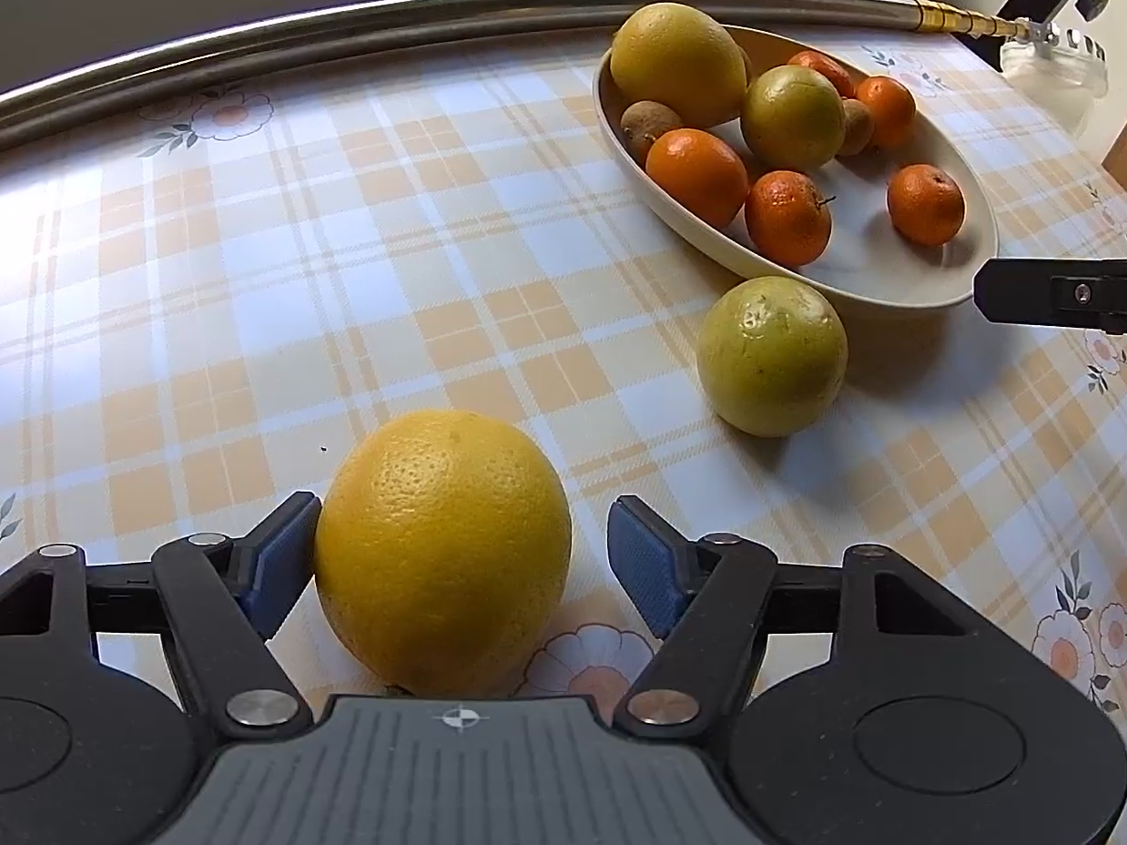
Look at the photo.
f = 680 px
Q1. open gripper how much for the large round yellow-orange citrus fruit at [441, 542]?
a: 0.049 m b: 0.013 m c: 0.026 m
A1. a

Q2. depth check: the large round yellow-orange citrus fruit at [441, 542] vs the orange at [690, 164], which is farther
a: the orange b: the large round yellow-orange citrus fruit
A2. a

